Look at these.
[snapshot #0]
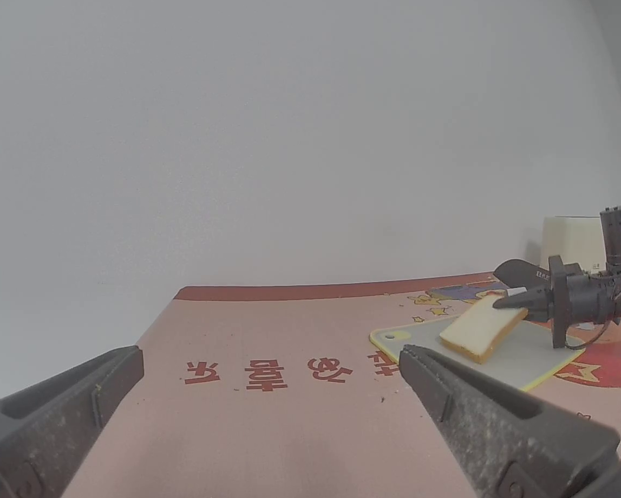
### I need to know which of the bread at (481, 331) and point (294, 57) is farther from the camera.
Point (294, 57).

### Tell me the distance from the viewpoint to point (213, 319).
About 43 centimeters.

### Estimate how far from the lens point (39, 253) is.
About 51 centimeters.

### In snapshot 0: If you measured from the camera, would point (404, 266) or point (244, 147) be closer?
Point (244, 147).

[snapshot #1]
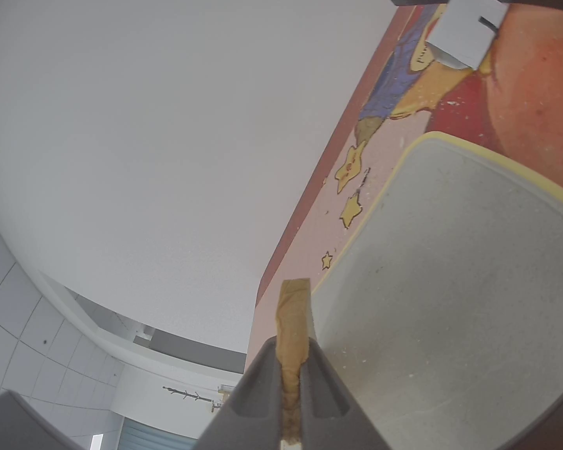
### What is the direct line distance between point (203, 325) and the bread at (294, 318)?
About 111 centimeters.

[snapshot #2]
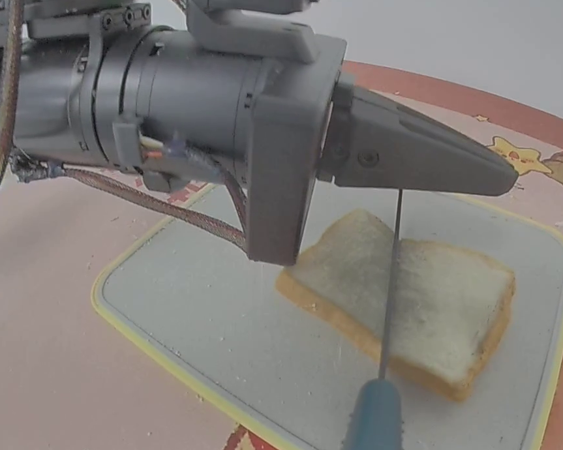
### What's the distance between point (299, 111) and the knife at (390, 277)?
About 10 centimeters.

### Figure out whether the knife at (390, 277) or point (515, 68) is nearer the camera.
The knife at (390, 277).

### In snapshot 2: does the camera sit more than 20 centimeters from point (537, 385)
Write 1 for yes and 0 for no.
0

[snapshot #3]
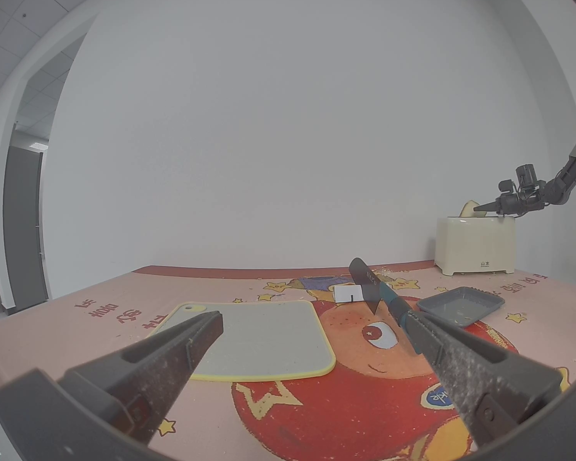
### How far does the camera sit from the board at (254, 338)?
About 27 centimeters.

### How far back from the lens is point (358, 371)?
About 19 centimeters.

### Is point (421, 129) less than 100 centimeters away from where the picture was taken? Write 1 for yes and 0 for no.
1

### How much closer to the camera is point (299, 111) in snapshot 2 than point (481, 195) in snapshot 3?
51 centimeters.

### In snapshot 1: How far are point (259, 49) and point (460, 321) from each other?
About 40 centimeters.

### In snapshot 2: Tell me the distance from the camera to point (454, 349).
About 12 centimeters.

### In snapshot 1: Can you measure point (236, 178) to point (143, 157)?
About 23 centimeters.

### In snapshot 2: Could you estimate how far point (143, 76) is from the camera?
About 11 centimeters.

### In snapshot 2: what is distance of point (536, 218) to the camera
About 20 centimeters.

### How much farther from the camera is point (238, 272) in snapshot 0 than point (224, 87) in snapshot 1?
31 centimeters.

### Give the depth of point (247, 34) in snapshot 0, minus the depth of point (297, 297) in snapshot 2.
39 centimeters.

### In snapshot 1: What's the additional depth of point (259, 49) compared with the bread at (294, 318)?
About 20 centimeters.

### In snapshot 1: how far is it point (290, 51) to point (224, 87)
About 13 centimeters.

